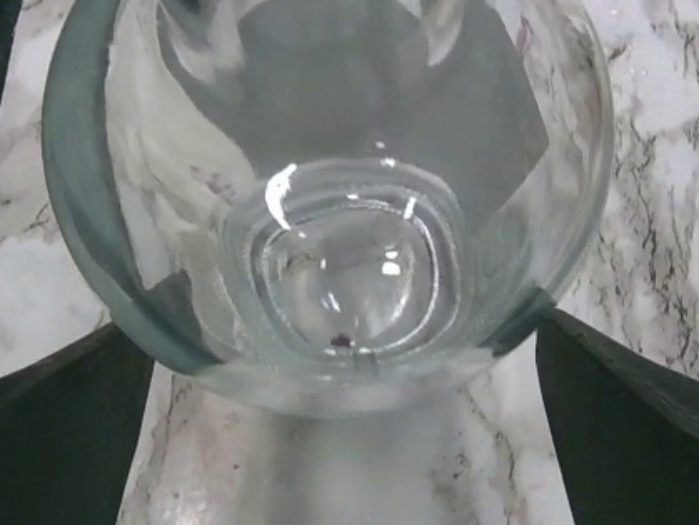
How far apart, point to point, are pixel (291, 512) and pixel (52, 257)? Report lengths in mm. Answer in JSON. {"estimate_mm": 126}
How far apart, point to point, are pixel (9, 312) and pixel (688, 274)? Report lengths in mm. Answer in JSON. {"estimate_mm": 246}
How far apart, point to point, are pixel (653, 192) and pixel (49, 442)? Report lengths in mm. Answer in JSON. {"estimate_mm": 218}
